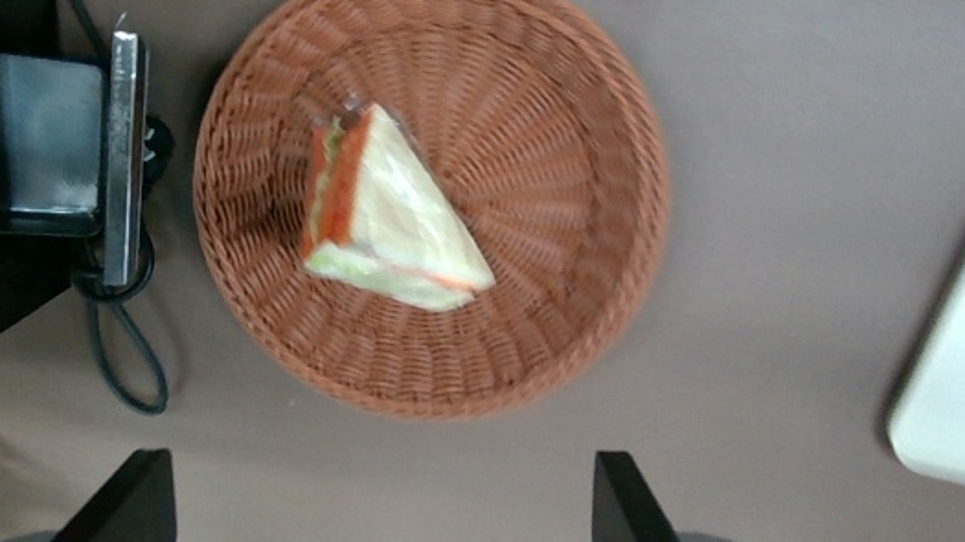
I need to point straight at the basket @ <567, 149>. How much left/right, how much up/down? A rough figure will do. 10 cm right / 5 cm up
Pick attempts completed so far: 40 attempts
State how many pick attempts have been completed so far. 40 pick attempts have been completed so far.
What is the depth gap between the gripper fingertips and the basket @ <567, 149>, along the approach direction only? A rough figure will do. 32 cm
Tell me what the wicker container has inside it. A wrapped triangular sandwich is in the wicker container.
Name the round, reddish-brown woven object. It is a wicker basket.
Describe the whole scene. A round woven basket holding a wrapped sandwich wedge sits on a plain greyish surface. On the left are a dark and metallic object and a looped dark cord, and part of a white object shows at the right edge. Two dark gripper fingers reach in from the bottom.
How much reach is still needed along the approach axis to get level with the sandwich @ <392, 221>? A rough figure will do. 24 cm
